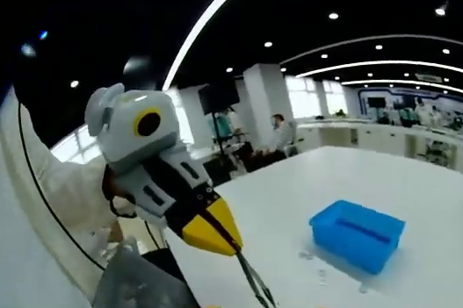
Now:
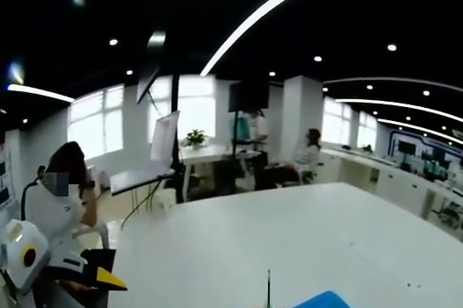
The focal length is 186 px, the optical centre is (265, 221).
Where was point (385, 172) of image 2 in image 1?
[362, 130]
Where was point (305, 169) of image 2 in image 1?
[289, 146]
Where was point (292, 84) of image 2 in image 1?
[252, 74]
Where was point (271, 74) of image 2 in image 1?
[229, 70]
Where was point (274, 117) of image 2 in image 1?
[245, 108]
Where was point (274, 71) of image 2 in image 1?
[231, 67]
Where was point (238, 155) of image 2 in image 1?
[225, 151]
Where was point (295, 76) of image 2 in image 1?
[252, 66]
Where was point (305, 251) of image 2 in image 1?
[313, 193]
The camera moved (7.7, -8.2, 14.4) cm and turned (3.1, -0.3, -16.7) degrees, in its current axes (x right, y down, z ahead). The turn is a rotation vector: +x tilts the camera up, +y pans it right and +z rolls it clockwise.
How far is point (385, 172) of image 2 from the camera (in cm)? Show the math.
Match in image 1: (362, 130)
Lens distortion: too large to triangulate
Depth by eye ≈ 216.7 cm
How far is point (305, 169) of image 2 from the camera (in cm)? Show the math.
Match in image 1: (289, 146)
Lens distortion: too large to triangulate
Depth by eye ≈ 215.2 cm
